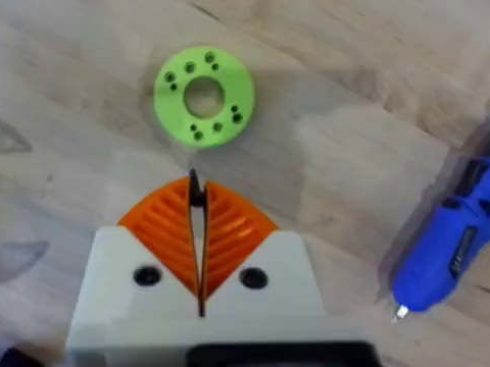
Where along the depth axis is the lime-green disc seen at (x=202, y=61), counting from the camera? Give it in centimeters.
Around 31.8 cm.
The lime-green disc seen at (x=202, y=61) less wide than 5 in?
Yes.
